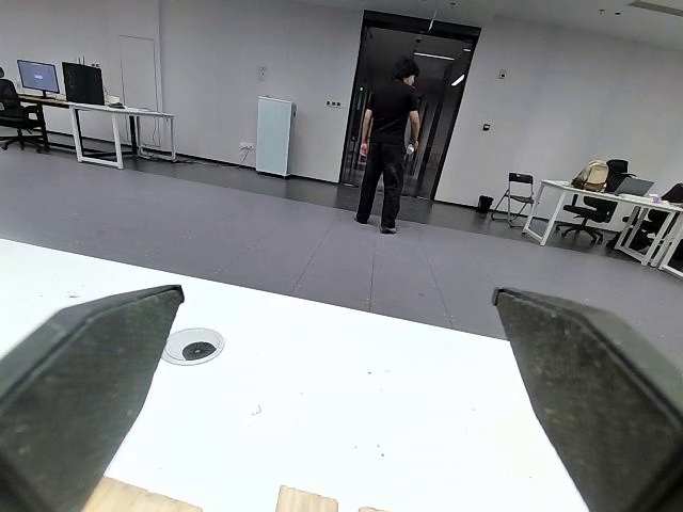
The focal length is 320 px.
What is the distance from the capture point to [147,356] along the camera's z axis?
0.272ft

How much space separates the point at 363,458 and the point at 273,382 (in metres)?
0.103

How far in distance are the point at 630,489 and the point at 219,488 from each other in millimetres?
220

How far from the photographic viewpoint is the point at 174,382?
278 mm

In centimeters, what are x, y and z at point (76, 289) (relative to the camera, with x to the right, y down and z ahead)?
(-31.1, 1.7, 38.4)

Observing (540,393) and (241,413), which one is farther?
(241,413)

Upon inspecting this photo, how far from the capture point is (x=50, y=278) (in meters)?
0.394

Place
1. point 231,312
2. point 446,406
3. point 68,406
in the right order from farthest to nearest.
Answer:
1. point 231,312
2. point 446,406
3. point 68,406

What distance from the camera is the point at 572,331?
0.217 ft

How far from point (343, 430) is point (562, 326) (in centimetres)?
22.8

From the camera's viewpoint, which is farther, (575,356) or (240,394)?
(240,394)

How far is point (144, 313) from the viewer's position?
8.1 cm

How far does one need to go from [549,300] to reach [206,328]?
343 mm

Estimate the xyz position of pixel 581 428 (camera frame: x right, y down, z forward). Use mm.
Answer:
(48, 31, 64)

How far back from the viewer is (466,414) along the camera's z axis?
298mm

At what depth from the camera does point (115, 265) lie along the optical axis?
45.7 centimetres

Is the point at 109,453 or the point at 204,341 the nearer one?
the point at 109,453

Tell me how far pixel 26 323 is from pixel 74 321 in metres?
0.361

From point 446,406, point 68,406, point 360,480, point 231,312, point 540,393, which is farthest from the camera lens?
point 231,312

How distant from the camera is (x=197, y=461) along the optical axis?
0.717 ft

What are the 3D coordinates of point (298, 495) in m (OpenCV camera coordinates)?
(-0.026, 0.139, 0.205)

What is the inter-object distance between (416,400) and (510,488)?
9.4 centimetres

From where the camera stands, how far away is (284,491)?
0.205 metres
